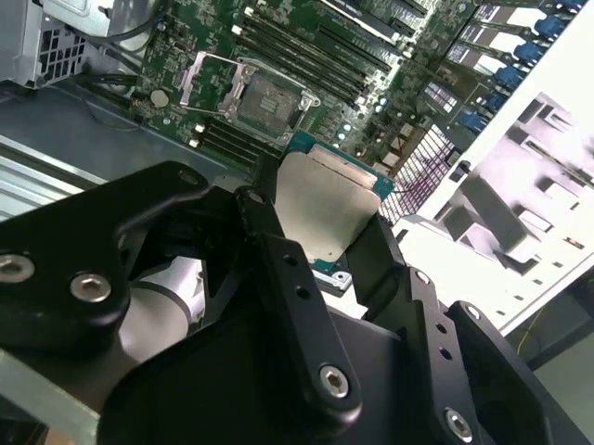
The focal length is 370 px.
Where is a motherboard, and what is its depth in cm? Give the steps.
Position in the image: (239, 76)
Edges: (136, 86), (424, 86)
Apparent size = 424 - 136 = 288 px
Actual size ≈ 32.6 cm
Depth = focal length · actual size / apparent size = 370 · 32.6 / 288 = 41.9 cm
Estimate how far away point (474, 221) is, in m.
0.48
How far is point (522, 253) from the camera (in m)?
0.37
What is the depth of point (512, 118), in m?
0.28
